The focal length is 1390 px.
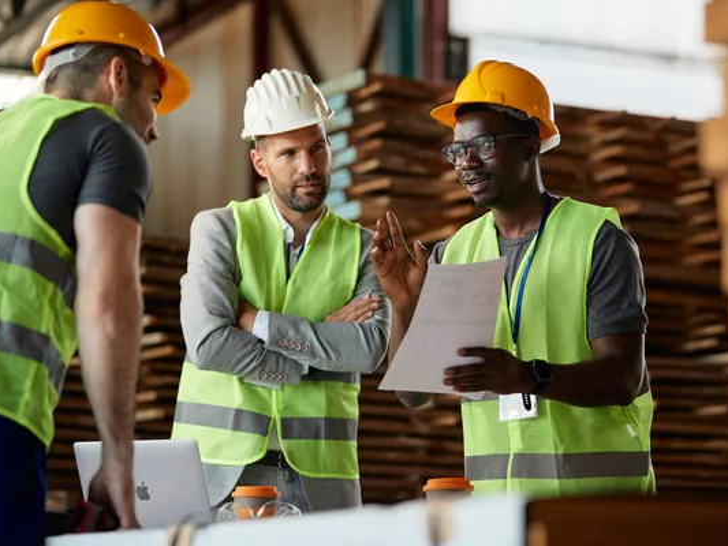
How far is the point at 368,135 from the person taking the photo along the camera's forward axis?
7.91m

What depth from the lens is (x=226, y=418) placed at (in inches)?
174

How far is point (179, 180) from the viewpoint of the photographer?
54.5 ft

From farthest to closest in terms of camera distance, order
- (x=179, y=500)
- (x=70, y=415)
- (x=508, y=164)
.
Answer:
(x=70, y=415) > (x=508, y=164) > (x=179, y=500)

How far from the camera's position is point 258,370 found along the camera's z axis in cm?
444

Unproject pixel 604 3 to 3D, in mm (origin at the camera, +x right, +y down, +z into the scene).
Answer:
(1831, -2055, 10561)

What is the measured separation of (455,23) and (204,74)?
7.23m

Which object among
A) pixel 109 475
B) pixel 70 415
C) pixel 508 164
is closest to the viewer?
pixel 109 475

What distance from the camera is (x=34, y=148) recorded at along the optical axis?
2.97 meters

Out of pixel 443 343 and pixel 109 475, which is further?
pixel 443 343

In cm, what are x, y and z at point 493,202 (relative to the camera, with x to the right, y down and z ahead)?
(40, -22, 430)

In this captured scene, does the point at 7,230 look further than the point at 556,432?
No

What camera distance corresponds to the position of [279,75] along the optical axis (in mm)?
4874

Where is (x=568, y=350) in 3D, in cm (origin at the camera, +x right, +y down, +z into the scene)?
(60, 23, 408)

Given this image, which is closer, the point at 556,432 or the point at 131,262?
the point at 131,262

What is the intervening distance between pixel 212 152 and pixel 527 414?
12.6 meters

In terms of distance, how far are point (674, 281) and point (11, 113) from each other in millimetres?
6125

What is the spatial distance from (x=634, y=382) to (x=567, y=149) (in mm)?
4494

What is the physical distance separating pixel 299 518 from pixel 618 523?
69 cm

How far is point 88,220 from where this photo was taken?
114 inches

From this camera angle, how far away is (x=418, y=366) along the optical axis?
151 inches

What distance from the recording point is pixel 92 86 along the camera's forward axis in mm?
3271

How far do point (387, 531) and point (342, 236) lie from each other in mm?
2640
